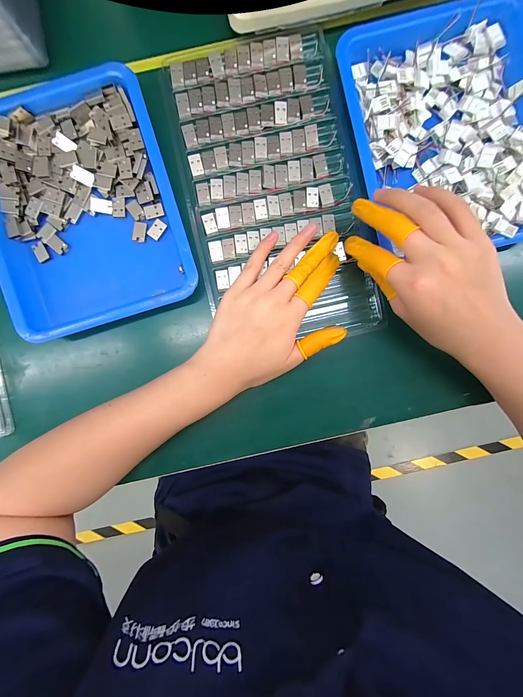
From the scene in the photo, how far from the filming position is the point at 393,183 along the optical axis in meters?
0.272

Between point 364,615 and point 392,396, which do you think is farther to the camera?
point 392,396

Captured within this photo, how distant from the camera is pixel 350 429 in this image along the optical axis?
0.933 feet

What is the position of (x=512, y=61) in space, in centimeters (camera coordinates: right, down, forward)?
(23.0, -26.3, 25.7)

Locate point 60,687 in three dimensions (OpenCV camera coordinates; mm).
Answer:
(-103, 173, 143)

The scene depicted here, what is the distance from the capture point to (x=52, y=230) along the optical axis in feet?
0.884

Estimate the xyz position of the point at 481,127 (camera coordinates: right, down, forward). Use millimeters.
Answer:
(206, -207, 262)

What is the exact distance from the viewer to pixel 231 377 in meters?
0.237

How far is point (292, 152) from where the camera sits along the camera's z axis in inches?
10.56

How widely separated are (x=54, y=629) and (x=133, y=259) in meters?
0.272

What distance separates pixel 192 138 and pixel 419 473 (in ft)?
4.254

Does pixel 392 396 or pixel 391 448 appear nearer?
pixel 392 396

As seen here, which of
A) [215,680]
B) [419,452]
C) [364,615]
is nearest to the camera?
[215,680]

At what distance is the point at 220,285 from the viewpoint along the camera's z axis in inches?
10.68

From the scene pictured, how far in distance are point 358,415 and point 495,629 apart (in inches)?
6.48

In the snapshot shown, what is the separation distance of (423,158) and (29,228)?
37.9 centimetres

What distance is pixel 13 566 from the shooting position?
0.588ft

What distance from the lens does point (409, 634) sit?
179mm

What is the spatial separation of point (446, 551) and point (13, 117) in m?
1.577

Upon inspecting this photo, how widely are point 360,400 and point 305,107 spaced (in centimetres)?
28.6

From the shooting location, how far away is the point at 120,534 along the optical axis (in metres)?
1.048

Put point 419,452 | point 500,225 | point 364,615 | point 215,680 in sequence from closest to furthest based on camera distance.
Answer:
point 215,680, point 364,615, point 500,225, point 419,452

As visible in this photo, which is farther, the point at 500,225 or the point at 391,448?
the point at 391,448
